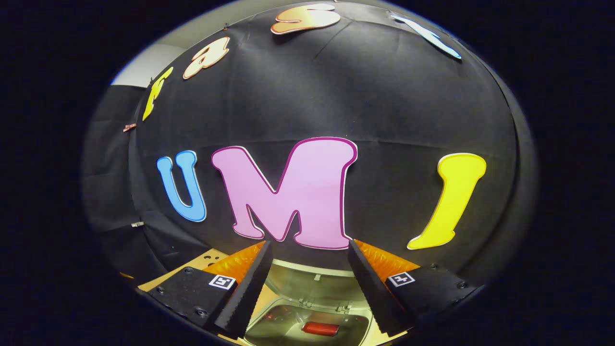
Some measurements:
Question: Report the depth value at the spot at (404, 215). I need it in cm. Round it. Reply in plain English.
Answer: Relative to the camera, the spot at (404, 215) sits at a depth of 27 centimetres.

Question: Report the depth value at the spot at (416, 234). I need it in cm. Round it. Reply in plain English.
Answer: Relative to the camera, the spot at (416, 234) sits at a depth of 27 centimetres.

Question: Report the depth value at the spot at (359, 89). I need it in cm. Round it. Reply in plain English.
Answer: Relative to the camera, the spot at (359, 89) sits at a depth of 22 centimetres.

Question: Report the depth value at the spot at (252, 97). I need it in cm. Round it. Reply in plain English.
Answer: Relative to the camera, the spot at (252, 97) sits at a depth of 28 centimetres.

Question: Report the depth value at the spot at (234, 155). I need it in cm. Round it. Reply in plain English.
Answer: Relative to the camera, the spot at (234, 155) sits at a depth of 33 centimetres.

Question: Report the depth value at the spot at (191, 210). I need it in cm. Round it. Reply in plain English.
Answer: Relative to the camera, the spot at (191, 210) sits at a depth of 46 centimetres.

